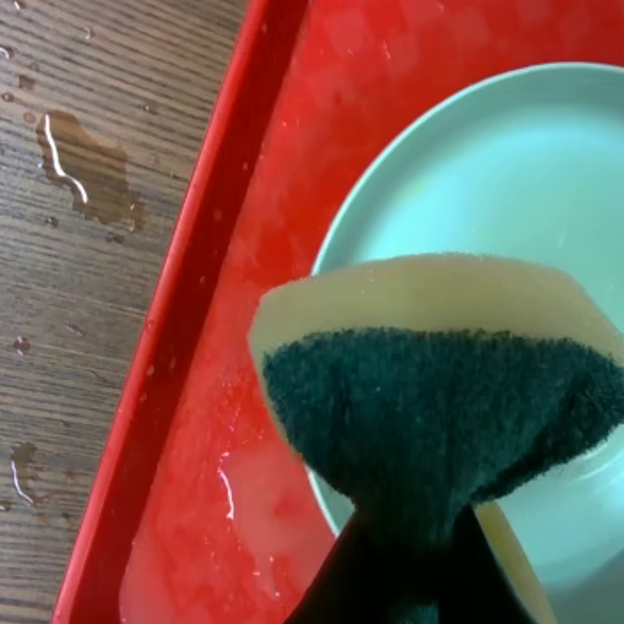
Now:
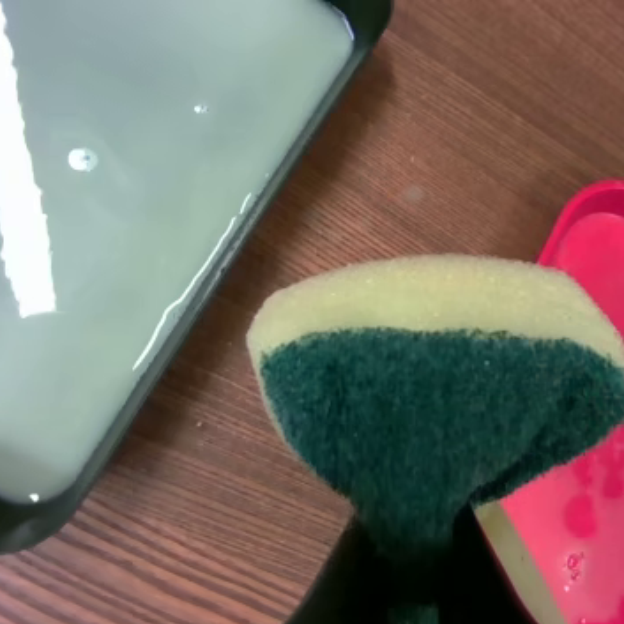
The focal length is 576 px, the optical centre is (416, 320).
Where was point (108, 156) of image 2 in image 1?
out of view
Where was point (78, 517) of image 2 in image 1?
out of view
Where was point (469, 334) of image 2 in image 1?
moved
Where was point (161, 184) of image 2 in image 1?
out of view
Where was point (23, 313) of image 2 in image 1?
out of view
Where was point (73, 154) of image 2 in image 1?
out of view
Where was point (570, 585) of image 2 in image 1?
hidden
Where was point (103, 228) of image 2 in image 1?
out of view
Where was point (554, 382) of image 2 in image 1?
on the gripper
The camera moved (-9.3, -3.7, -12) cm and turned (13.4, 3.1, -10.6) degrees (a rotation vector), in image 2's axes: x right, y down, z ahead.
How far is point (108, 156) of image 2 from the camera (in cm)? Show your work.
Same point in image 1: out of view, so can't triangulate
Depth ≈ 23.6 cm
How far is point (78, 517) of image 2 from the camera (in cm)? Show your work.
Same point in image 1: out of view, so can't triangulate
Depth ≈ 22.4 cm
